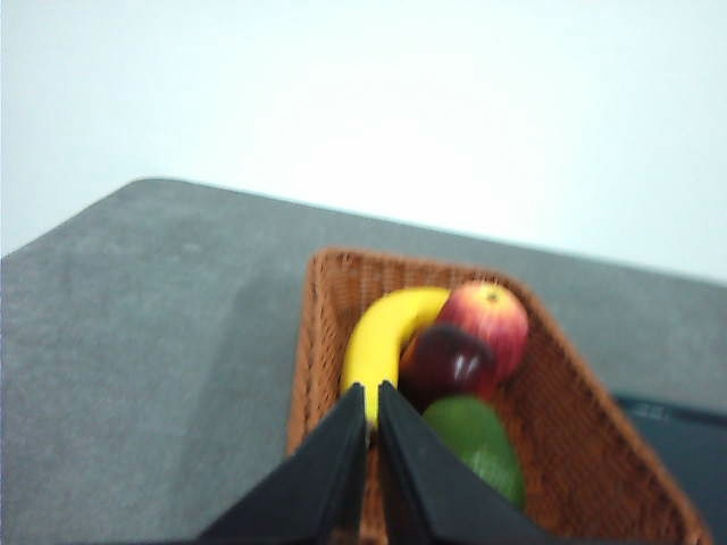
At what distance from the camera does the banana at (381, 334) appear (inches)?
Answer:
Around 14.0 in.
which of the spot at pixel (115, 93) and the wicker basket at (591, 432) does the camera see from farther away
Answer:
The spot at pixel (115, 93).
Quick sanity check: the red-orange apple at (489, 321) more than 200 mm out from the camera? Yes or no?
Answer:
Yes.
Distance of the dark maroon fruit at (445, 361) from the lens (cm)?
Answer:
Around 32.1 cm.
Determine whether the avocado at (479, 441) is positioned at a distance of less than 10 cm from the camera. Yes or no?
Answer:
No.
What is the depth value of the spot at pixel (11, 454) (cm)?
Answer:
Around 27.4 cm.
